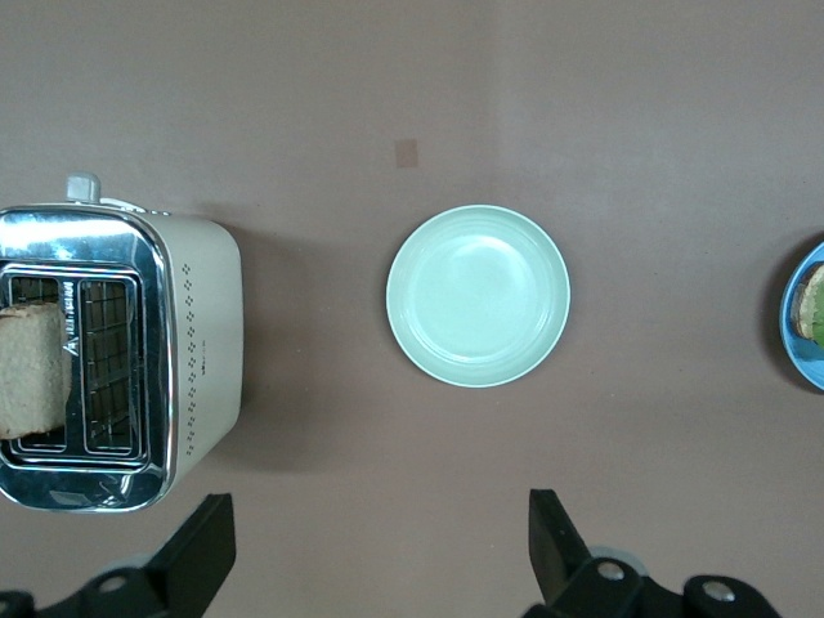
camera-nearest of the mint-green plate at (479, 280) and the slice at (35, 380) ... the slice
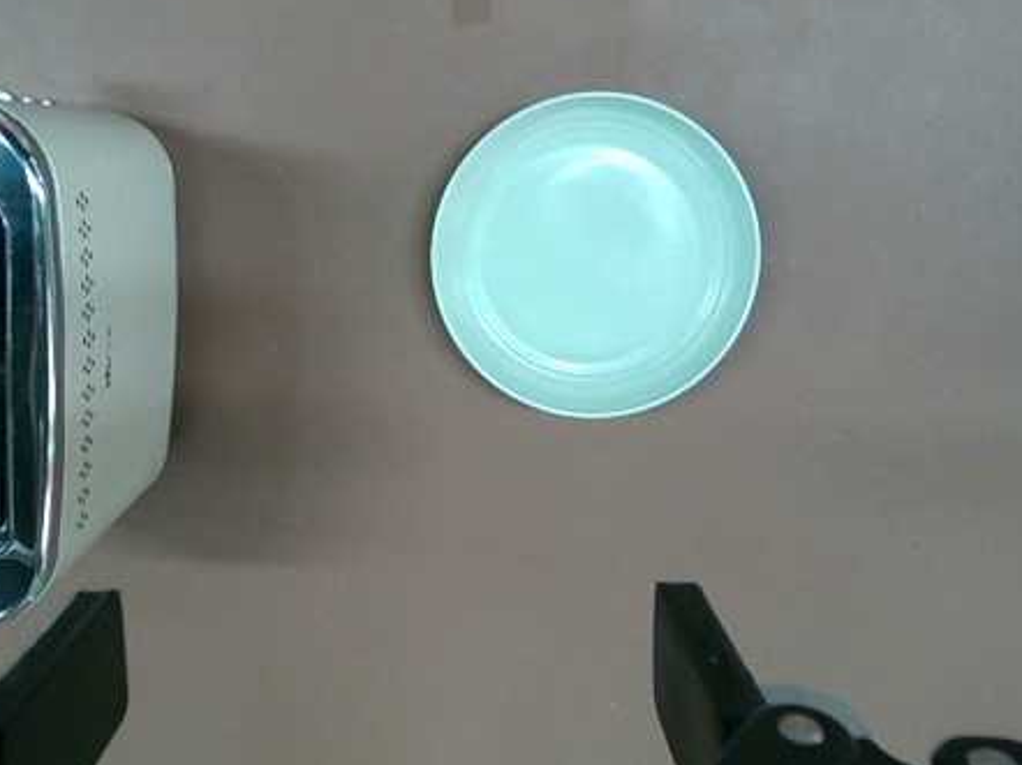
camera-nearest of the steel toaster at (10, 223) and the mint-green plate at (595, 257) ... the steel toaster
